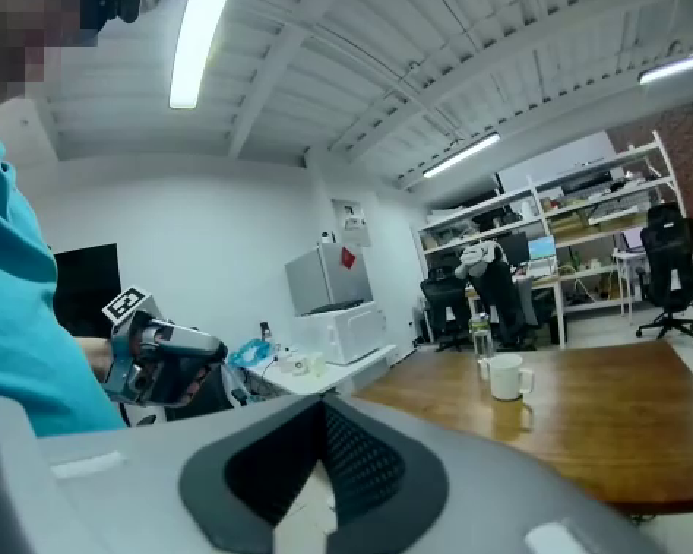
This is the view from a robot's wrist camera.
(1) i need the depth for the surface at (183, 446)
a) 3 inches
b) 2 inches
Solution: b
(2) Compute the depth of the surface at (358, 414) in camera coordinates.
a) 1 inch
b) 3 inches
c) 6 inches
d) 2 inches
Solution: b
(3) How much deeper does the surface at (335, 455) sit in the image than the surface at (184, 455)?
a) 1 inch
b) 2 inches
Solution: b
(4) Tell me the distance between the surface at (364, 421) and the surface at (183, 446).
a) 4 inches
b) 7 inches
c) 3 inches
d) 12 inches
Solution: c
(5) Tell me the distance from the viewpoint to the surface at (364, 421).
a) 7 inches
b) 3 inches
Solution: b
